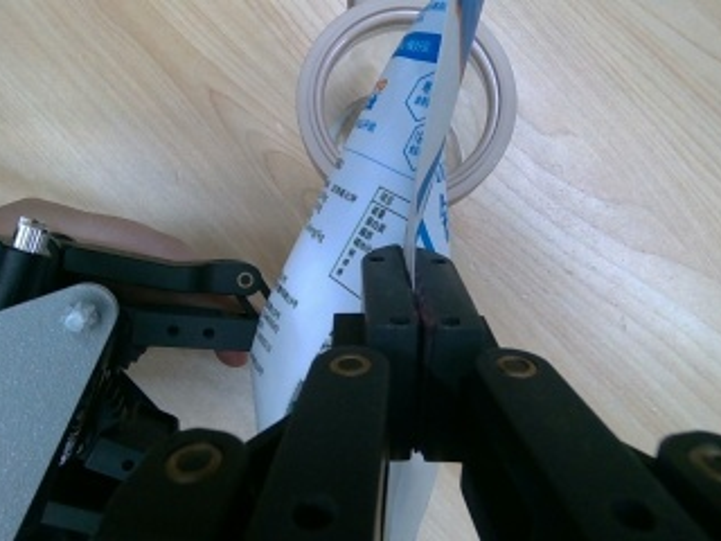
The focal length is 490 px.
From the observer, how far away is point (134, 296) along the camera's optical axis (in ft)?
0.443

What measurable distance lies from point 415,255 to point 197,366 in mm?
193

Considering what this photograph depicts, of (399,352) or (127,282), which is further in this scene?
(127,282)

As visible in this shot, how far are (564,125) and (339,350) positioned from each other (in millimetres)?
239

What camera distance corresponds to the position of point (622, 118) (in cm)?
26.6

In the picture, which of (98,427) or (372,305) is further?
(98,427)

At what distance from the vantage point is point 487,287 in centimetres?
26.6

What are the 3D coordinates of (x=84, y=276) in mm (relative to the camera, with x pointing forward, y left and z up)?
(128, 72, -1)

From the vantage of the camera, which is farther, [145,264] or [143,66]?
[143,66]

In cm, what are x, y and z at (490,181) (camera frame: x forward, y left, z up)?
(26.6, -7.0, 4.8)

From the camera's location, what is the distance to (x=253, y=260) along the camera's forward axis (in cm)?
26.7

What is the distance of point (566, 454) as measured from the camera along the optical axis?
0.184 ft

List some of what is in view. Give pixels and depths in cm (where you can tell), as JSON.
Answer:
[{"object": "glass", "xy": [316, 104]}, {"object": "pouch", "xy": [381, 190], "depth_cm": 12.4}]

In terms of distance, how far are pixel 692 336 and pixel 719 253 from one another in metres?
0.048

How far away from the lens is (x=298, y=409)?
0.064m

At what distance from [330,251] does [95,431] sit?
0.085 m

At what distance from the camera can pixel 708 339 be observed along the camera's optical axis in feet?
0.868

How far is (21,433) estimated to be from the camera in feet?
0.319
